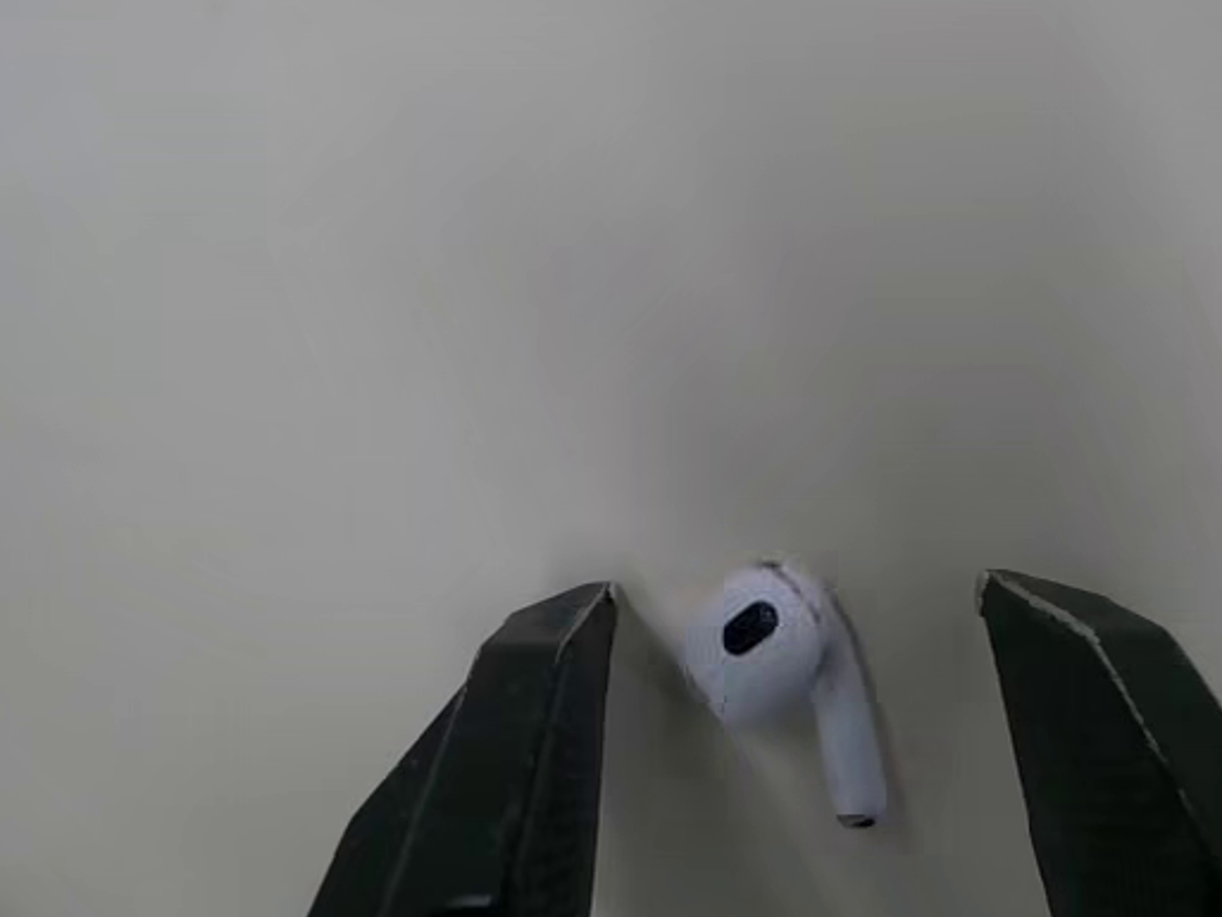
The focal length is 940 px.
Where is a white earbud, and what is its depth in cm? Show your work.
Location: (768, 644)
Opposite edges: (710, 600), (878, 744)
Span in pixels = √((878 − 710)² + (744 − 600)²) = 221 px
Physical span ≈ 2.4 cm
Distance = focal length × physical span ÷ span in pixels = 940 × 2.4 ÷ 221 = 10.2 cm
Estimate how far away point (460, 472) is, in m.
0.099
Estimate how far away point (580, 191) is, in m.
0.093
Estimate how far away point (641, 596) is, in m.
0.100
